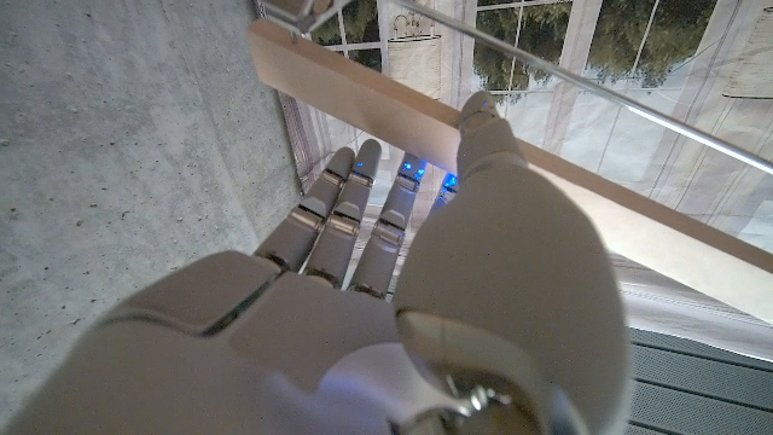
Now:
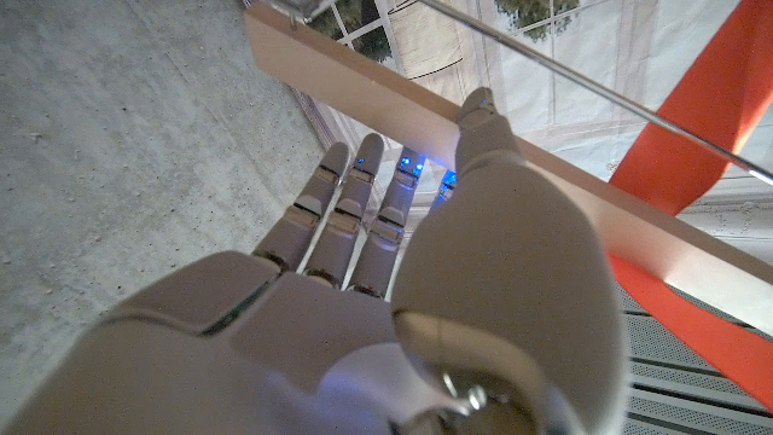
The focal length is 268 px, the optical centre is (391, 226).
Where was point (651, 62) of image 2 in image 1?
[564, 143]
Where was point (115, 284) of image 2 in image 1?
[7, 204]
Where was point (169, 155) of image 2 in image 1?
[126, 84]
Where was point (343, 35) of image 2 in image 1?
[341, 43]
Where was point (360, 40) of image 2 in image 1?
[356, 53]
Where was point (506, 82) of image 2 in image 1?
hidden
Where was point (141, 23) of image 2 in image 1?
out of view
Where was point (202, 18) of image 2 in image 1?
out of view
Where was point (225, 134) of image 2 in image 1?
[194, 88]
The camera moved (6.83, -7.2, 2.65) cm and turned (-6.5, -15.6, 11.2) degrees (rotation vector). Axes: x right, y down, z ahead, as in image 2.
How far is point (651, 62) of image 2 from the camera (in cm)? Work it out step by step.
Same point in image 1: (564, 143)
Lens distortion: small, but non-square pixels can throw off triangulation
Estimated depth ≈ 38.6 cm
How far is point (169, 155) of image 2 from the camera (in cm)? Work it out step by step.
Same point in image 1: (126, 84)
Lens distortion: small, but non-square pixels can throw off triangulation
Estimated depth ≈ 49.6 cm
